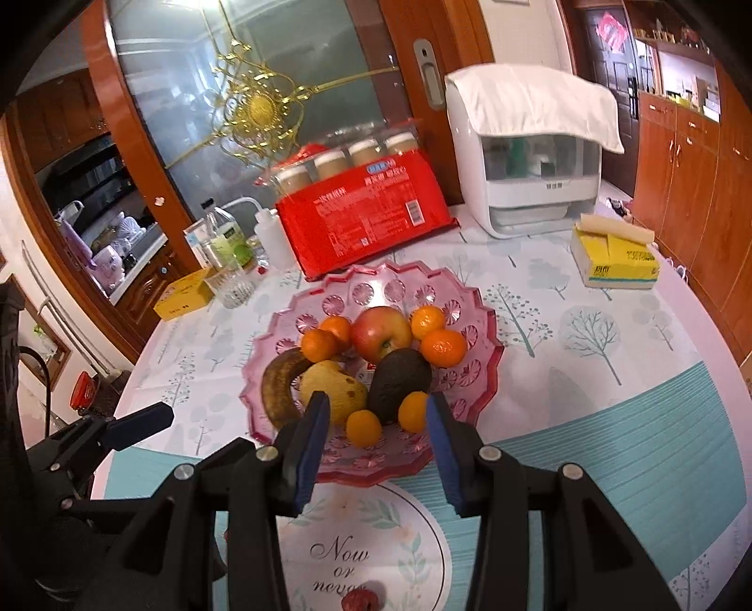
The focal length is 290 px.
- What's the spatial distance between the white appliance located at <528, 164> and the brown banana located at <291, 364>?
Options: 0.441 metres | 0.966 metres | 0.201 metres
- 0.441 metres
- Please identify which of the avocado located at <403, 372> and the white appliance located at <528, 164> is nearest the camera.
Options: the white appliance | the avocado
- the avocado
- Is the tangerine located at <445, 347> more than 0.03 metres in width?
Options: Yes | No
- Yes
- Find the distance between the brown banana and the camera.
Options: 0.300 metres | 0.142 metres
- 0.300 metres
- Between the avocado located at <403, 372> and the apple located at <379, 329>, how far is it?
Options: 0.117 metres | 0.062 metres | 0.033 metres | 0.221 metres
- 0.062 metres
